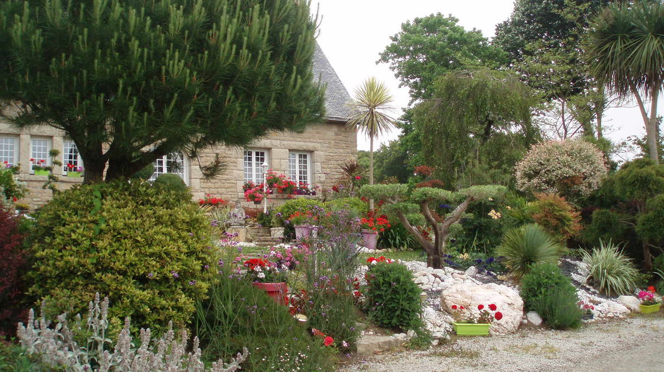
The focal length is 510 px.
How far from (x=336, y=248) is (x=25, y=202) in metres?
9.23

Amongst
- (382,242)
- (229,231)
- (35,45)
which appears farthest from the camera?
(382,242)

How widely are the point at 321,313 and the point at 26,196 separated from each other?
375 inches

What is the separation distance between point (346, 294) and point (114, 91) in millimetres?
2636

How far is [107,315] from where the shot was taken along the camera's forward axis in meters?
3.59

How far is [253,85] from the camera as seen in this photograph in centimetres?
425

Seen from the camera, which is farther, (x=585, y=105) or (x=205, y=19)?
(x=585, y=105)

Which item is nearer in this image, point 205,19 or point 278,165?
point 205,19

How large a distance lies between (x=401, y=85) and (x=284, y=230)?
16.1 m

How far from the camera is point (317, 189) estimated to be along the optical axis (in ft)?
50.3

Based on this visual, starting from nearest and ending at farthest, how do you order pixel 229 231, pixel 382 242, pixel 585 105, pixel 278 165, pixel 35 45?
pixel 35 45, pixel 229 231, pixel 382 242, pixel 278 165, pixel 585 105

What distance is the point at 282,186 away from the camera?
46.9ft

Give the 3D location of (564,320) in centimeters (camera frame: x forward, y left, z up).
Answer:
(600, -271, -157)

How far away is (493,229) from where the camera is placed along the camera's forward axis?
963 cm

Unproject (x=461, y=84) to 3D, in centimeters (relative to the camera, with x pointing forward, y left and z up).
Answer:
(1562, -394, 309)

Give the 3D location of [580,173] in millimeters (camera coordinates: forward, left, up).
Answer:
(11047, -5333, 272)

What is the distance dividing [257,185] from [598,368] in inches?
434

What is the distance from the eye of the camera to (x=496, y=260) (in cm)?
856

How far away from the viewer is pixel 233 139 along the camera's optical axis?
4.32 meters

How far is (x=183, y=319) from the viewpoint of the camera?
3.91 m

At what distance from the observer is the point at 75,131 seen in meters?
4.19

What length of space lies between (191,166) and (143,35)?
10.1 meters
